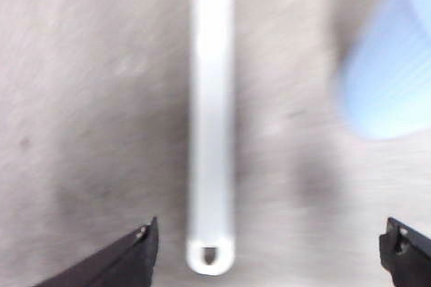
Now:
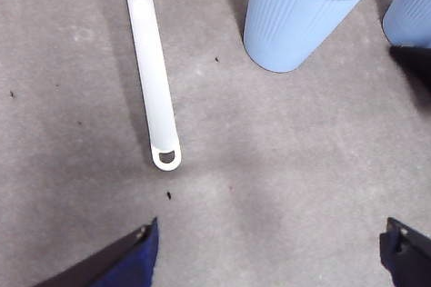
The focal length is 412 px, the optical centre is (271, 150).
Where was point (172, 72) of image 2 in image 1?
[238, 127]
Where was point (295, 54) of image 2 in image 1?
[411, 130]
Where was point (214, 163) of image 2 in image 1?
[272, 269]
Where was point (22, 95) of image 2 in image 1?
[39, 144]
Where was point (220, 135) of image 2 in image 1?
[286, 227]
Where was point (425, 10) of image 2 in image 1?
out of view
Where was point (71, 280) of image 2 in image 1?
on the gripper
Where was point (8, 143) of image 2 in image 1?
[10, 212]
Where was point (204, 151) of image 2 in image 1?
[261, 248]
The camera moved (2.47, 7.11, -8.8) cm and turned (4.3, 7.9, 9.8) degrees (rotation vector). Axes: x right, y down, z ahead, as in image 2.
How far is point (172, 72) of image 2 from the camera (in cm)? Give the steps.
In image 1: (238, 127)
Lens distortion: small
Corrected for the turn = (238, 127) rotated by (-4.3, -7.9, -9.8) degrees = (179, 169)
Shift in y = 169 - 72 = 97 px
Pixels from centre = 169 - 150 = 19 px
Depth = (focal length · move down - pixels from centre · move ahead) / shift = (412 · 7.11 - 19 · (-8.8)) / 97 = (2929.32 - (-167.2)) / 97 = 3096.52 / 97 = 31.9 cm
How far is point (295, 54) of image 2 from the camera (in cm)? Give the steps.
In image 1: (411, 130)
Lens distortion: small
Corrected for the turn = (411, 130) rotated by (-4.3, -7.9, -9.8) degrees = (347, 143)
Shift in y = 143 - 54 = 89 px
Pixels from centre = 143 - 150 = -7 px
Depth = (focal length · move down - pixels from centre · move ahead) / shift = (412 · 7.11 - (-7) · (-8.8)) / 89 = (2929.32 - 61.6) / 89 = 2867.72 / 89 = 32.2 cm
